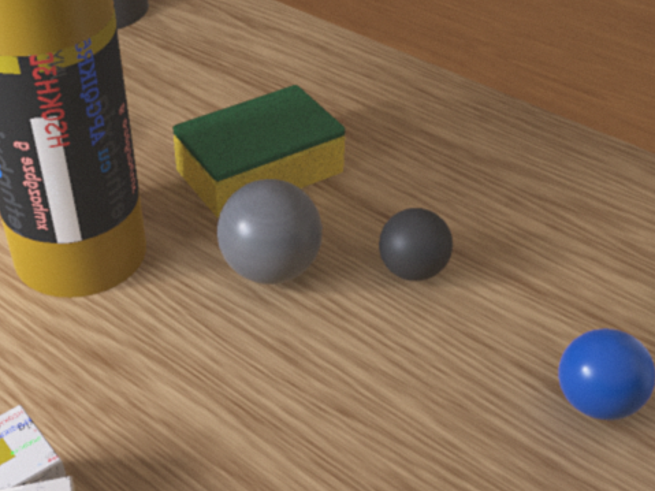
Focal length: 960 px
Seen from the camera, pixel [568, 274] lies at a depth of 539 millimeters.
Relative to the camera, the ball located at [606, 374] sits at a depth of 437 millimeters.
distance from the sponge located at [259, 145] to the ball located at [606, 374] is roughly 238 millimeters
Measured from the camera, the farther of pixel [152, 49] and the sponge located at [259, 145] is pixel [152, 49].
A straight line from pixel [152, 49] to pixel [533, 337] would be 367 millimeters long.
